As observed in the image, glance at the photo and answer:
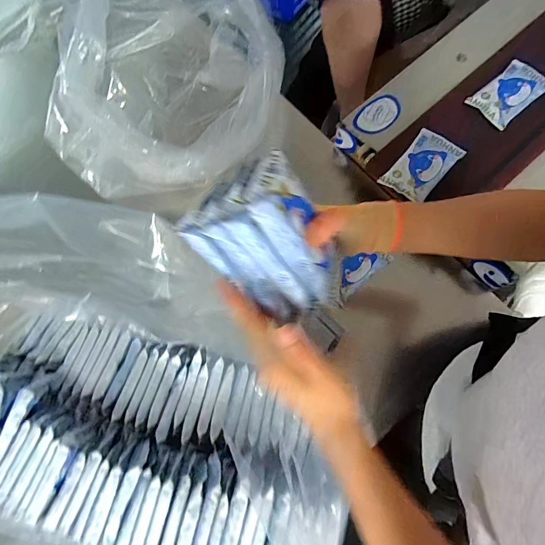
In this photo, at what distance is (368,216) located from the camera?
0.341 meters

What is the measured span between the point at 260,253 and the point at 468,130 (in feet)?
2.014

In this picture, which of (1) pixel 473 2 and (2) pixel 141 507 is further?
(1) pixel 473 2

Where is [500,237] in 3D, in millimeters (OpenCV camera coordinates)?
(239, -37, 350)

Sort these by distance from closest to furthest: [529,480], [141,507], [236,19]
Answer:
1. [529,480]
2. [141,507]
3. [236,19]

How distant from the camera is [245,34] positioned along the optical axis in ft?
2.412

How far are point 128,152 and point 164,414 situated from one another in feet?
1.490

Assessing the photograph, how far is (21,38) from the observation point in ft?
2.623

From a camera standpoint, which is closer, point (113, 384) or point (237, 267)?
point (237, 267)

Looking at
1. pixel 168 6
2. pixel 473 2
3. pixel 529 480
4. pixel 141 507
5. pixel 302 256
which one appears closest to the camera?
pixel 529 480

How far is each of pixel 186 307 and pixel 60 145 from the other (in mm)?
503

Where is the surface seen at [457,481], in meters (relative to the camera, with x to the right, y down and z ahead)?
(0.183, 0.206, 0.334)

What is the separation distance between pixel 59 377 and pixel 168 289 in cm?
23.6

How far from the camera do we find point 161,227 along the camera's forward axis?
490 millimetres

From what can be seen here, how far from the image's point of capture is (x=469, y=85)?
627mm

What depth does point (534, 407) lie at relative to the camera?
0.680ft

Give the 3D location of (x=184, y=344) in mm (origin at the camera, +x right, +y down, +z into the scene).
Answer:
(-145, 118, 559)

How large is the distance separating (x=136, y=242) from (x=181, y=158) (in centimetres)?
23.2

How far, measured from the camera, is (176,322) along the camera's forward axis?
0.552m

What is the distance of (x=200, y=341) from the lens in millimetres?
560

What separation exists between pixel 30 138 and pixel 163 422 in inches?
31.65

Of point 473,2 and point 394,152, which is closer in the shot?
point 394,152

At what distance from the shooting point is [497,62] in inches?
25.26
